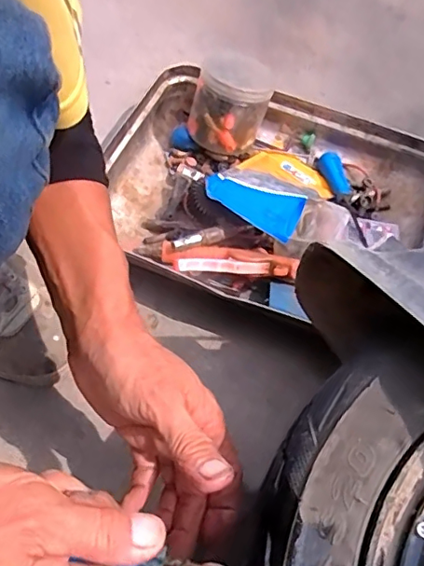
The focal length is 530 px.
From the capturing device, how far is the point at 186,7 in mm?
812

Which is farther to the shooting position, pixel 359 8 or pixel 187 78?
pixel 359 8

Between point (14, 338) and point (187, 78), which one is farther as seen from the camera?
point (187, 78)

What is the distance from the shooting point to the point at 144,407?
12.02 inches

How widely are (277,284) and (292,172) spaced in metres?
0.162

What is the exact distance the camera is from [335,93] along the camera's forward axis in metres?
0.761

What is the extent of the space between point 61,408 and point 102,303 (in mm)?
199

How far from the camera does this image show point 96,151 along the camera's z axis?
0.381 m

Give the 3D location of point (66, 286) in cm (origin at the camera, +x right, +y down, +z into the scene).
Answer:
(-9.8, 0.2, 35.1)

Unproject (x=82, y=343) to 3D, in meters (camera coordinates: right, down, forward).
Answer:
(-0.083, 0.038, 0.333)

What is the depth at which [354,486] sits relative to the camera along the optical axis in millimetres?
272

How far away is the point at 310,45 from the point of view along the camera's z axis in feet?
2.537

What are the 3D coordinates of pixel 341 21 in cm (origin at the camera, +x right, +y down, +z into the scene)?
(19.4, -39.7, 81.1)

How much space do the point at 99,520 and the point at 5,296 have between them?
29.5 centimetres

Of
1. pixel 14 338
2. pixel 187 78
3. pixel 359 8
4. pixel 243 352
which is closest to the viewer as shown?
pixel 14 338

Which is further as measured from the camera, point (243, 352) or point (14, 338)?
point (243, 352)

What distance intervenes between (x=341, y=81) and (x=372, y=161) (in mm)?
199

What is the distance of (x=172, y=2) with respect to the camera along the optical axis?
824mm

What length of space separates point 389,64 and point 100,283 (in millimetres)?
638

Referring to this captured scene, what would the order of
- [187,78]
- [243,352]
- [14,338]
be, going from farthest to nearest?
[187,78] > [243,352] > [14,338]

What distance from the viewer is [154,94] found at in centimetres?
62.3

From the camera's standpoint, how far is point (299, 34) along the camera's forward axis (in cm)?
77.7

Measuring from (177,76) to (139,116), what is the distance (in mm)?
84
